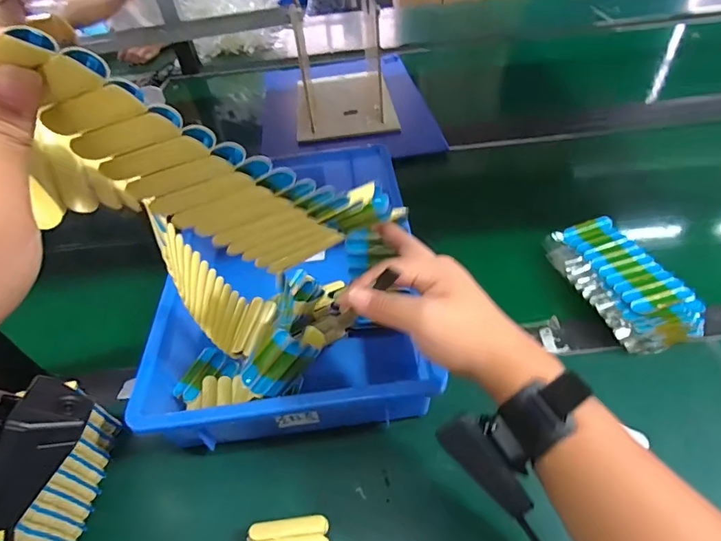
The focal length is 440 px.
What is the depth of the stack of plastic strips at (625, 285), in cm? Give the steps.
Edges: (575, 225), (678, 343)
Real span ≈ 18.5 cm
Apparent span = √((678 − 575)² + (343 − 225)²) = 157 px
Depth = focal length × real span / apparent span = 440 × 18.5 / 157 = 51.8 cm
